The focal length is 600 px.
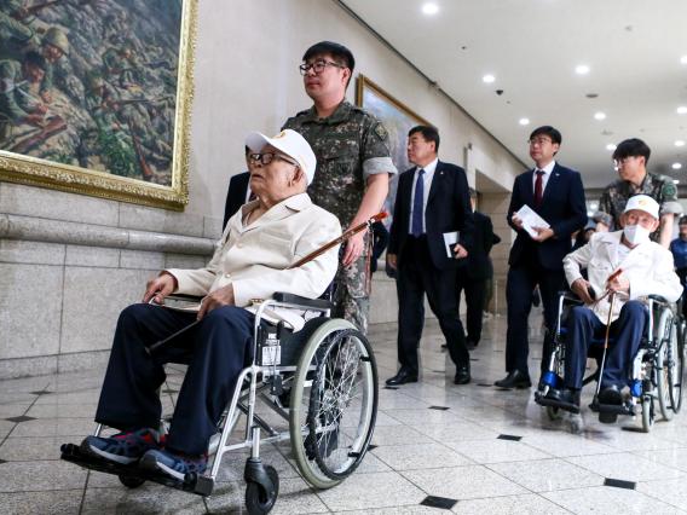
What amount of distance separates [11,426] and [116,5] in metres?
3.07

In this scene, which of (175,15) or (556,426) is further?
(175,15)

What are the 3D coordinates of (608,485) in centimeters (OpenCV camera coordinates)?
(90, 78, 202)

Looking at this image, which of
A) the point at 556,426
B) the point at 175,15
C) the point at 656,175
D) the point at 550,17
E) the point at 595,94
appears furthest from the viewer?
the point at 595,94

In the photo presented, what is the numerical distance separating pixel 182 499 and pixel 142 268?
9.87 ft

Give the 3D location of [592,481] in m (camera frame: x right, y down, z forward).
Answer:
(0.86, 0.78, 2.05)

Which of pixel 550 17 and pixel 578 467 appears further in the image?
pixel 550 17

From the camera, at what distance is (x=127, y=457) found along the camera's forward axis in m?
1.55

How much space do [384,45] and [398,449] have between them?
7.28m

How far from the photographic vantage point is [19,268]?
3.70 metres

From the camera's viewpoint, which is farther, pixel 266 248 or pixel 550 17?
pixel 550 17

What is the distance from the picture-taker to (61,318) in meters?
3.93

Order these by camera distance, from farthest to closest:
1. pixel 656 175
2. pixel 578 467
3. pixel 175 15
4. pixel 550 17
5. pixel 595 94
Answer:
1. pixel 595 94
2. pixel 550 17
3. pixel 175 15
4. pixel 656 175
5. pixel 578 467

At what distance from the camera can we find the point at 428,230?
3.97m

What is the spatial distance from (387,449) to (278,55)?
4698 millimetres

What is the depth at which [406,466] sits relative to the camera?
2.20 metres

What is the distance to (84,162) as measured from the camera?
161 inches

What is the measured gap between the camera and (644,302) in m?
2.88

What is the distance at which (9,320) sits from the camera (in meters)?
3.62

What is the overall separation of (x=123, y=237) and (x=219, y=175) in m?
1.27

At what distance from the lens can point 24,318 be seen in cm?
370

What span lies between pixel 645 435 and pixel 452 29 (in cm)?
672

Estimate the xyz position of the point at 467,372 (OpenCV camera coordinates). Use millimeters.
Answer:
(861, 801, 4140)
